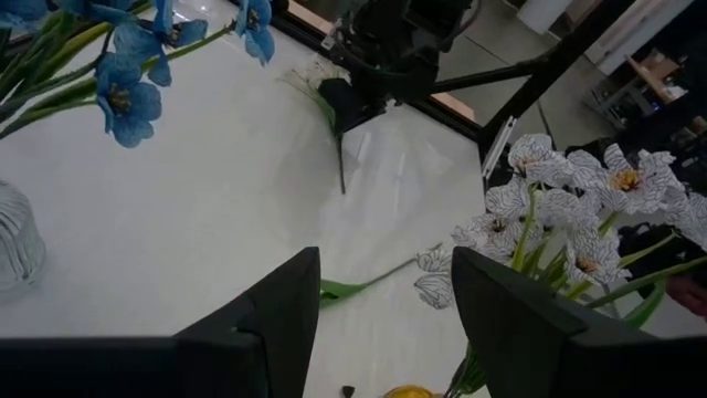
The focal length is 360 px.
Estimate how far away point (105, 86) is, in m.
0.126
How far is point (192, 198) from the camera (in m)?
0.428
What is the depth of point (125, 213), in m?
0.380
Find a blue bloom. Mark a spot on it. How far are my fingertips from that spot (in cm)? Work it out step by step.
Where the fingertips would meet: pixel (388, 264), depth ~ 11.0 cm
Blue bloom: pixel (128, 98), depth ~ 13.1 cm
Forward = object depth - fingertip depth = 13.1 - 11.0 = 2.1 cm
Right of the fingertips ~ -9.4 cm
Down from the fingertips ~ -5.7 cm
Straight-line distance = sqrt(forward**2 + right**2 + down**2) = sqrt(2.1**2 + (-9.4)**2 + (-5.7)**2) = 11.2 cm
